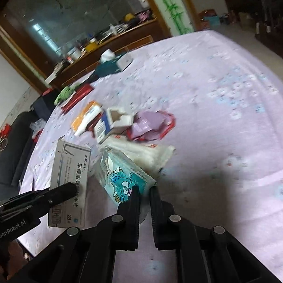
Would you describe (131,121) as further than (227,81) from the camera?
No

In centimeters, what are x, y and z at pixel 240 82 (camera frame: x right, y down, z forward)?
(20.7, -12.9, 23.2)

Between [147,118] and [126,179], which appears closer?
[126,179]

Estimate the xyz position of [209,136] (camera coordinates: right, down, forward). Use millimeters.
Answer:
(104, -9, 203)

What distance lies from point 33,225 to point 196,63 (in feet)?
1.517

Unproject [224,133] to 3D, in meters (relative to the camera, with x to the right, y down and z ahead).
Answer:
(0.125, -0.014, 0.193)

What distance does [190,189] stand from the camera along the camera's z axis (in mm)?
173

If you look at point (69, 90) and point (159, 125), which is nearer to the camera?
point (159, 125)

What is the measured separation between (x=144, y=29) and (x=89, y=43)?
1.583 feet

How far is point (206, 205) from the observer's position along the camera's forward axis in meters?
0.150

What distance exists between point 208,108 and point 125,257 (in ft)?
0.899

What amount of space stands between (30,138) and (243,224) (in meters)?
1.605

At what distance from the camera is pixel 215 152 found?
0.184 metres

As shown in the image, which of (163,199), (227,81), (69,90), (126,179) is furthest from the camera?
(69,90)

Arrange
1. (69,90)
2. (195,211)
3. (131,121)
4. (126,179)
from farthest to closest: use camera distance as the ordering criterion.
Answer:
(69,90), (131,121), (195,211), (126,179)

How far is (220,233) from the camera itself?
2.22 inches

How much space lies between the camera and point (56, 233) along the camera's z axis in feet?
0.733

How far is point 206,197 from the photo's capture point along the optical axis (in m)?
0.156

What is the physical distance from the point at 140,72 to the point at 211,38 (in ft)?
1.101

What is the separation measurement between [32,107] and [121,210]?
1698 mm

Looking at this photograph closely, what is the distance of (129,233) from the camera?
0.065m

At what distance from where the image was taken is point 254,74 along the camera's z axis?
224 mm

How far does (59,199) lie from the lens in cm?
13.3
